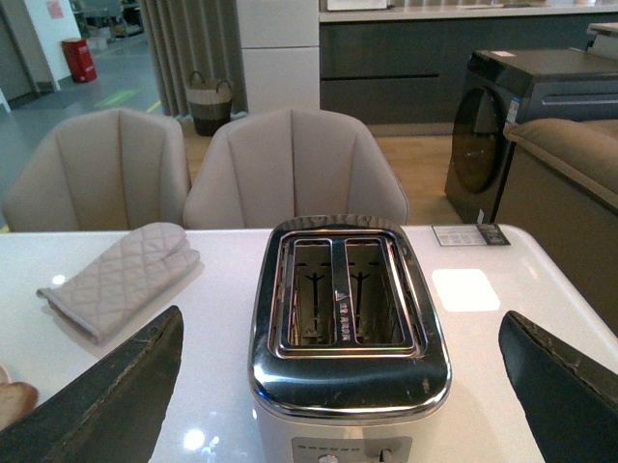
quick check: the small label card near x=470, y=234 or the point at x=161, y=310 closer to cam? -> The point at x=161, y=310
